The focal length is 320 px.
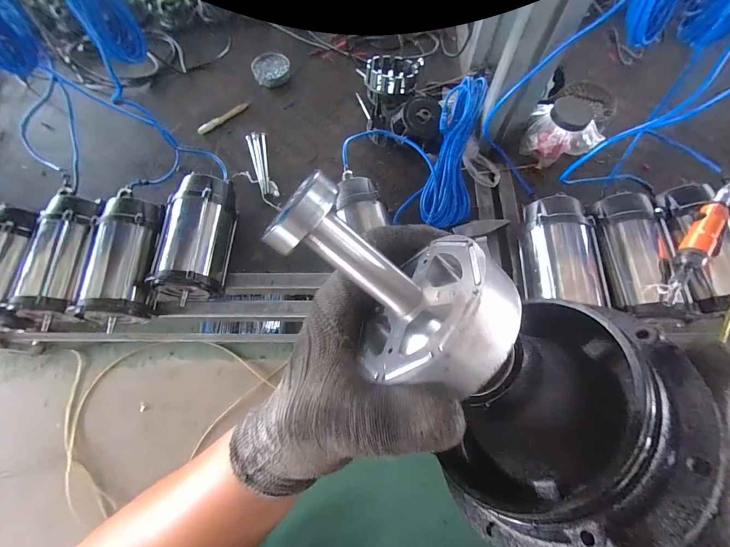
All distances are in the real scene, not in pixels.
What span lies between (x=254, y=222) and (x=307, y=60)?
576mm

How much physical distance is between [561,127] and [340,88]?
58.1 cm

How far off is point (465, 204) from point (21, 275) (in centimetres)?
93.4

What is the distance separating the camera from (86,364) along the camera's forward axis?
4.804 feet

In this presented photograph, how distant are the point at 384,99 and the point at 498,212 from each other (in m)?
0.40

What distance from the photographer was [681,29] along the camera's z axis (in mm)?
513

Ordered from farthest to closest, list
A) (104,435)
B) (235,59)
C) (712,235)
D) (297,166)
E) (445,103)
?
(104,435)
(235,59)
(297,166)
(445,103)
(712,235)

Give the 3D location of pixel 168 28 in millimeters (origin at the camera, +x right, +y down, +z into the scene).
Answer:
(-619, -773, 1008)

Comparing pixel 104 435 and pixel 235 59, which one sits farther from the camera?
pixel 104 435

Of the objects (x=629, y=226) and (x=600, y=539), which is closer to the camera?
(x=600, y=539)

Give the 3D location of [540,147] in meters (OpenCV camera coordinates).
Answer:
(0.414, -0.299, 0.757)

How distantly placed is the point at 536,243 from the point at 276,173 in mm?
631

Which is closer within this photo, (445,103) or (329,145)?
(445,103)

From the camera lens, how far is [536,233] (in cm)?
64.1

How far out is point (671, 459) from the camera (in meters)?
0.13

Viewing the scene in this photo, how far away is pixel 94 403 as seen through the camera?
4.466ft

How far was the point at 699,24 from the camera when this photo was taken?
48.3 centimetres

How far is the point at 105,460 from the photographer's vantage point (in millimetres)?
1292

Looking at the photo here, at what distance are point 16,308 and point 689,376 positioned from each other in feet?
3.08

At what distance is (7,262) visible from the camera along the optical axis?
25.85 inches

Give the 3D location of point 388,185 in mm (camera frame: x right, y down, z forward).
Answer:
(59, -223, 814)

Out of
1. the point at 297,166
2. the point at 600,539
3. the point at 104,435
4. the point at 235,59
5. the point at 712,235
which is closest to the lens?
the point at 600,539

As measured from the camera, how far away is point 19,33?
0.57m
